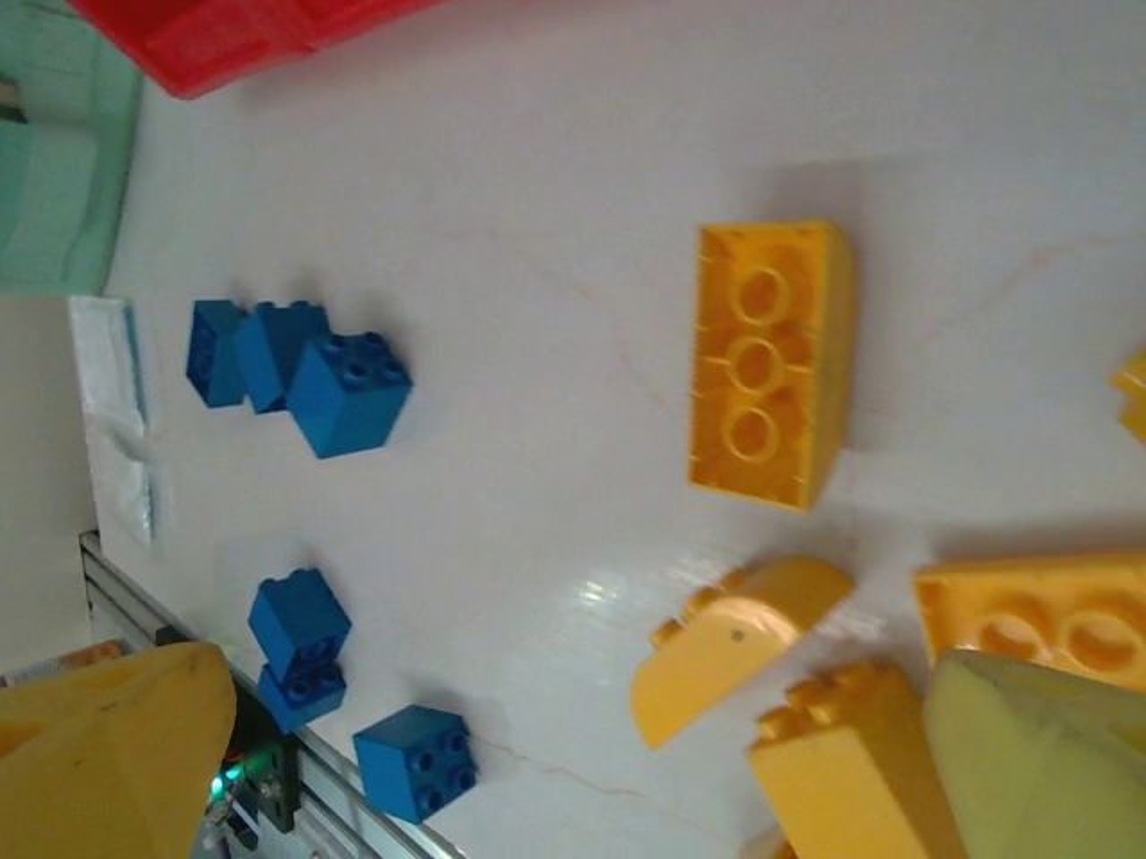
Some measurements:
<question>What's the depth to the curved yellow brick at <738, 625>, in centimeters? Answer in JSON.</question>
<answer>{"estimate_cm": 16.4}</answer>
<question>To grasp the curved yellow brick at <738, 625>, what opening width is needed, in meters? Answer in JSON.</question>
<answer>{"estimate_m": 0.023}</answer>
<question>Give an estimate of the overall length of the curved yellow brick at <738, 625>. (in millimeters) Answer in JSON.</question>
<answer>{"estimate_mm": 62}</answer>
